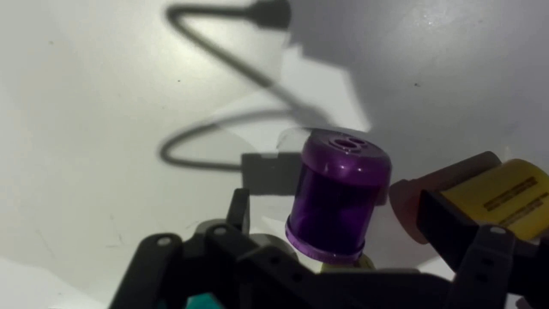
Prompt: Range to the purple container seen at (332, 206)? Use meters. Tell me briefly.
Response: Maybe 0.160 meters.

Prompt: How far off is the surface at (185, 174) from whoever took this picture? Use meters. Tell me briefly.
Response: Close to 0.199 meters.

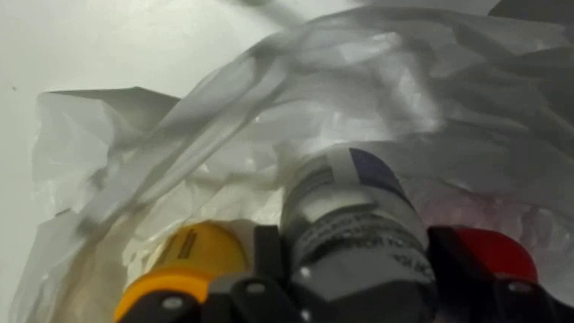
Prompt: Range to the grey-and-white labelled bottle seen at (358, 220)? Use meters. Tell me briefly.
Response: Maybe 0.148 meters.

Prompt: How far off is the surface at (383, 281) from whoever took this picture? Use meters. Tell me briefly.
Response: Close to 0.142 meters.

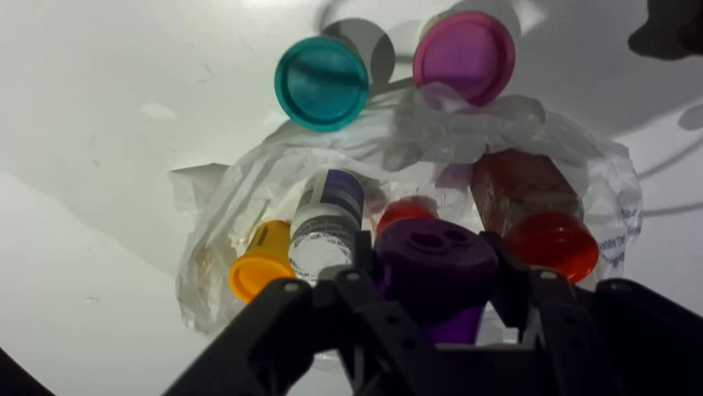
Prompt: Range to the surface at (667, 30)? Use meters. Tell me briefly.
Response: Maybe 0.242 meters.

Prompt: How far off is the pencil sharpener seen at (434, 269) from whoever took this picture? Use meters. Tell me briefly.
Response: Close to 0.135 meters.

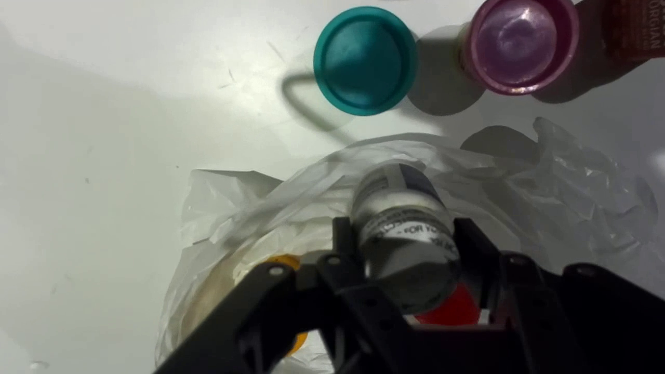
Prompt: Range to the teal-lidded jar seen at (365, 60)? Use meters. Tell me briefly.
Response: Maybe 0.190 meters.

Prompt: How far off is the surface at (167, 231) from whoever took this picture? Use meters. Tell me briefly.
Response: Close to 0.277 meters.

